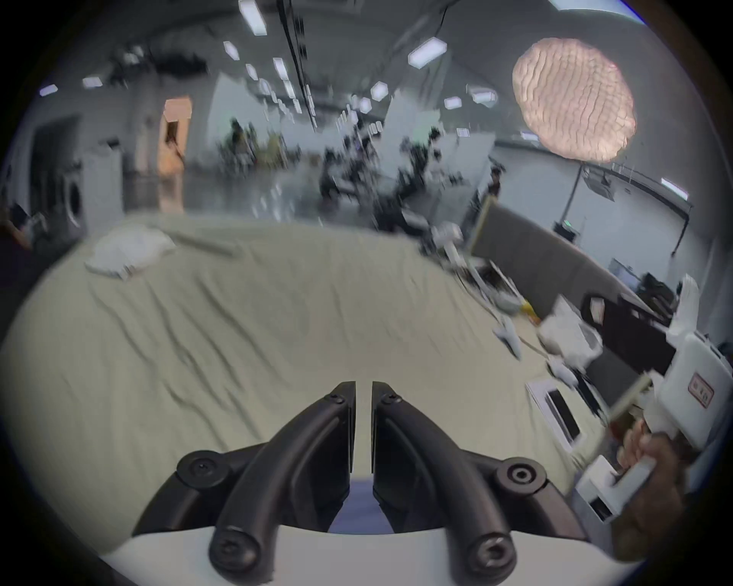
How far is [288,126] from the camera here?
4646mm

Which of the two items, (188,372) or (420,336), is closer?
(188,372)

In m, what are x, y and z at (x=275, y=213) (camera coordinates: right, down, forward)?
(-1.119, -0.991, 2.382)

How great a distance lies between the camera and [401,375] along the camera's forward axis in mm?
358

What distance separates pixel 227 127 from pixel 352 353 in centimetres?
697.9

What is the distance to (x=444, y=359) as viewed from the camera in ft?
1.380

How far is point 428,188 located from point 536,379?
12.579 feet

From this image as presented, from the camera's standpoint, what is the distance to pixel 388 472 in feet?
0.248

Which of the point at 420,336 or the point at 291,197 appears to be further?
the point at 291,197

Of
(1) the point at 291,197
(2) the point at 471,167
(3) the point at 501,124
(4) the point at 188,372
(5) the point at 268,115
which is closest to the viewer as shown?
(4) the point at 188,372

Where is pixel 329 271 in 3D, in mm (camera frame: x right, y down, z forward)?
(-102, -61, 581)

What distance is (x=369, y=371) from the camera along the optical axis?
35.0 cm

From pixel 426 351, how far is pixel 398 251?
0.535 meters

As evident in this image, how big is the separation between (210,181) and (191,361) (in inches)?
195.83

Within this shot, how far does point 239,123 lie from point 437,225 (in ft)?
19.457

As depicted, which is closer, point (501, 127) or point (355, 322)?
point (355, 322)

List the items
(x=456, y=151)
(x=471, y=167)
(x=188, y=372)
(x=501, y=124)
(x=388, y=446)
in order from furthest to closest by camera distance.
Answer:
1. (x=501, y=124)
2. (x=456, y=151)
3. (x=471, y=167)
4. (x=188, y=372)
5. (x=388, y=446)

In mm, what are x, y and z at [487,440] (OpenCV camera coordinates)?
(202, 247, 272)

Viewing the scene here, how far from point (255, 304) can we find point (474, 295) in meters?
0.701

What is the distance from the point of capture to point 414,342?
44.1 centimetres

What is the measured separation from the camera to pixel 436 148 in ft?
7.210

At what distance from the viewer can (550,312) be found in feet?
2.261

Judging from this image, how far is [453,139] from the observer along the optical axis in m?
2.802
